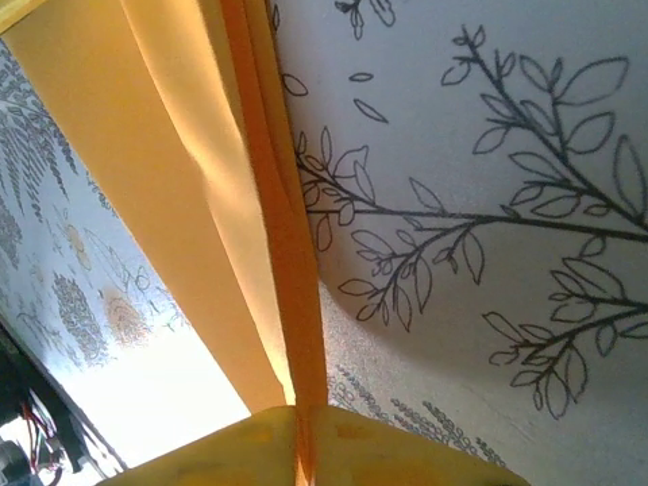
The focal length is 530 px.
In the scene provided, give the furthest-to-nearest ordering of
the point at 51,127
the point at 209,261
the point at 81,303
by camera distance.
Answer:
the point at 81,303
the point at 51,127
the point at 209,261

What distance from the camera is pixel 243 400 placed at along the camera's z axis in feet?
0.402

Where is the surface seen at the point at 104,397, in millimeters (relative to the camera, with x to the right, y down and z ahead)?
(-104, 74, 247)

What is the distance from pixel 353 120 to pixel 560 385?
1.69 inches

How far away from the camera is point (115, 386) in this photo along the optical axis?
0.734 ft

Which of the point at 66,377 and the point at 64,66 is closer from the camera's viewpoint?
the point at 64,66

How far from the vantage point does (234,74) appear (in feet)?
0.250

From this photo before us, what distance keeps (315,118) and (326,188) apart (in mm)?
11

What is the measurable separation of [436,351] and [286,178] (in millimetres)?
35

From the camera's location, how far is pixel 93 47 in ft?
0.333

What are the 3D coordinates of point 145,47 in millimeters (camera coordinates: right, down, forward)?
(-32, -35, 91)

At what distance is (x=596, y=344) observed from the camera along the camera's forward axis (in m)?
0.061

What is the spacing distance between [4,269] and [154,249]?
0.782ft

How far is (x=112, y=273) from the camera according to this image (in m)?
0.168

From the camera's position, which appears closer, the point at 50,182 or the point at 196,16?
the point at 196,16

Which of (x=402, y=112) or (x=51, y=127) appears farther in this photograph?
(x=51, y=127)

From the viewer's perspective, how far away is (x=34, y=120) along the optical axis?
0.533ft

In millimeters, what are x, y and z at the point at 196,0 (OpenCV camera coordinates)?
(-18, -34, 72)

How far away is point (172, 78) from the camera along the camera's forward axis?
3.51 inches

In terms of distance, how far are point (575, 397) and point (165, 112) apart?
0.084m

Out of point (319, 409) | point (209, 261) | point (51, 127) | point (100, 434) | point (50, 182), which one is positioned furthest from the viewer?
point (100, 434)

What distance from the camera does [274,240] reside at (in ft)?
0.276

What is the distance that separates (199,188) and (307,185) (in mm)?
30
